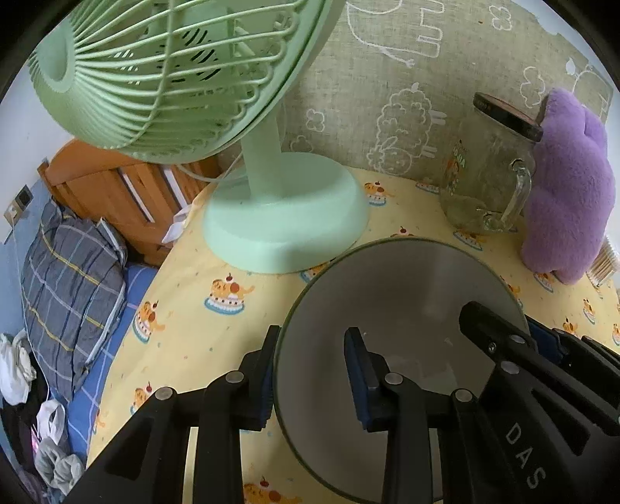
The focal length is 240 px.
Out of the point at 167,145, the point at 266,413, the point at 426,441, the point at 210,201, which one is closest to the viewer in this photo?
the point at 426,441

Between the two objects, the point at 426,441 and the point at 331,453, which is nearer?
the point at 426,441

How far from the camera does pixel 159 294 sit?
184 millimetres

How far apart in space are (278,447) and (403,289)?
0.126 m

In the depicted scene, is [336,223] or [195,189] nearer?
[336,223]

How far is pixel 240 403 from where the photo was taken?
0.067m

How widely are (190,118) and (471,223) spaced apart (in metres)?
0.244

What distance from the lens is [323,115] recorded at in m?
0.239

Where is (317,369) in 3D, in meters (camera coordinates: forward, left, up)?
(0.109, -0.003, -0.048)

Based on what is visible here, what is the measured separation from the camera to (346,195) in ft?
0.716

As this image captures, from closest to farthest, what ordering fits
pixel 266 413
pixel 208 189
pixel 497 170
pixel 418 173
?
1. pixel 266 413
2. pixel 497 170
3. pixel 418 173
4. pixel 208 189

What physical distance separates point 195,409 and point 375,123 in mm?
295

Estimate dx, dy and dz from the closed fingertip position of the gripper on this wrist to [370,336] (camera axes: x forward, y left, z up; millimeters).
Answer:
(5, -35, -4)

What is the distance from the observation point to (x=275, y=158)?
0.187m

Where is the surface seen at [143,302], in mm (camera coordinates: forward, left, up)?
(180, 158, -30)

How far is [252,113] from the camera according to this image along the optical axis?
0.078 meters

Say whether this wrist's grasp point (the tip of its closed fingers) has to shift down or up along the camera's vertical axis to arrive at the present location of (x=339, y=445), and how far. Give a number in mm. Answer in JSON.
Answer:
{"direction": "down", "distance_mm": 50}

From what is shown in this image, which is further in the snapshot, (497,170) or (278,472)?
(497,170)

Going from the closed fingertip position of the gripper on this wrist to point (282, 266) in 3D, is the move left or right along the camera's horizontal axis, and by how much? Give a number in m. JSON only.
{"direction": "left", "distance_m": 0.024}

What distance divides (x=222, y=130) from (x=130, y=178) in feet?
1.474

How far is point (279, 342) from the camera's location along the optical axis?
0.305ft

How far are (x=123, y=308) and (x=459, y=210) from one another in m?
0.744

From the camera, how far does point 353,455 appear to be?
9.0 cm

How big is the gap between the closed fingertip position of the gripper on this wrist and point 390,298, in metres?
0.049

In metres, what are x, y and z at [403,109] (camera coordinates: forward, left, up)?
(0.205, -0.101, 0.178)

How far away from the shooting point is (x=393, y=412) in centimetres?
6.3

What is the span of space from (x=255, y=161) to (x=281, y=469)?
0.231 metres
